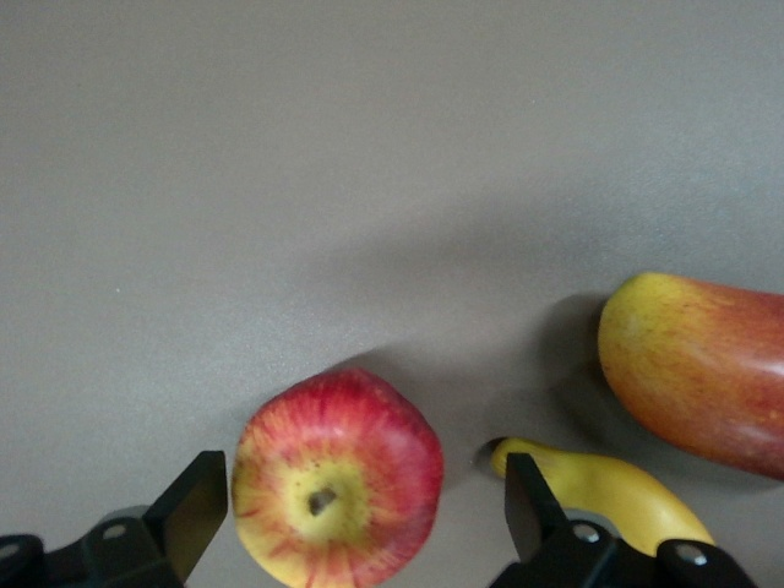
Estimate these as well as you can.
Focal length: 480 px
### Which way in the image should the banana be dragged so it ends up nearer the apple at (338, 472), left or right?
left

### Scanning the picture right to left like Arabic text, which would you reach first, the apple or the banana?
the banana

